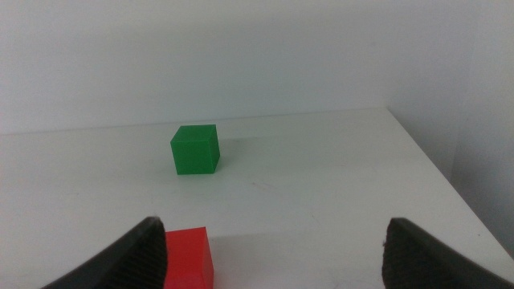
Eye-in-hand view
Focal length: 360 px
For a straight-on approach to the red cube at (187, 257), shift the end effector 5.7 centimeters to the left and 9.9 centimeters down.
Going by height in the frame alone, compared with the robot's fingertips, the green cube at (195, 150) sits higher.
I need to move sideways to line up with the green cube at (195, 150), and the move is 8.6 centimeters to the left.
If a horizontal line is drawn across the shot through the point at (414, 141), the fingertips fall below it.
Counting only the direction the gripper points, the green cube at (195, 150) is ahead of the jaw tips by 33.7 centimeters.
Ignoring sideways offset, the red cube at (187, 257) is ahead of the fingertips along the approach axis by 12.4 centimeters.
